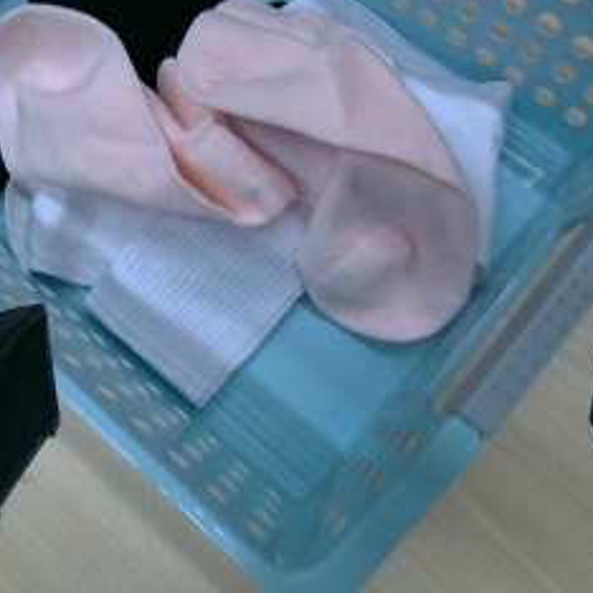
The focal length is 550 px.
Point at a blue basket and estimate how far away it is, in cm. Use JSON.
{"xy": [343, 429], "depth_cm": 22.4}
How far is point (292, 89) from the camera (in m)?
0.19
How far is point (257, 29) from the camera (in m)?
0.21
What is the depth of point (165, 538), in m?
0.22
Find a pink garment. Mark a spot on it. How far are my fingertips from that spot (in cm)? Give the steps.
Where the fingertips would meet: at (316, 320), depth: about 11.2 cm
Pink garment: at (287, 120), depth: about 18.8 cm
Ahead = object depth - fingertip depth = 18.8 - 11.2 = 7.6 cm
Right of the fingertips: about -0.4 cm
Down from the fingertips: about -6.4 cm
Distance = sqrt(ahead^2 + right^2 + down^2) = sqrt(7.6^2 + (-0.4)^2 + (-6.4)^2) = 9.9 cm
